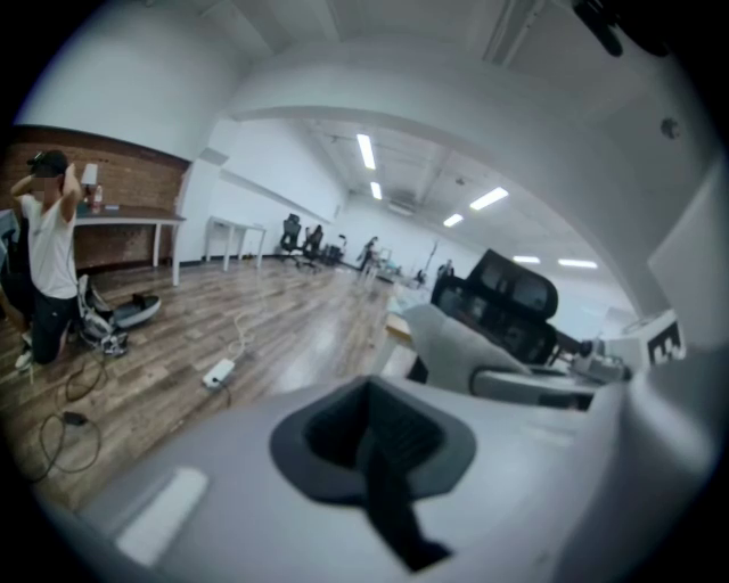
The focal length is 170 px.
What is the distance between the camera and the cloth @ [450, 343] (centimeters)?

I'd say 14.3 cm.

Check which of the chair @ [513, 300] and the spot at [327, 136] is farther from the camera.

The spot at [327, 136] sits farther back.

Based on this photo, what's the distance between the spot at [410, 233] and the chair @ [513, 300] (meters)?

Estimated: 5.909 m.

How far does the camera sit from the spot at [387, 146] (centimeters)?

312.1 cm or so.

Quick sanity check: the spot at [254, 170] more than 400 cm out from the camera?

no

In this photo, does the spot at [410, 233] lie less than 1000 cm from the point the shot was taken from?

yes

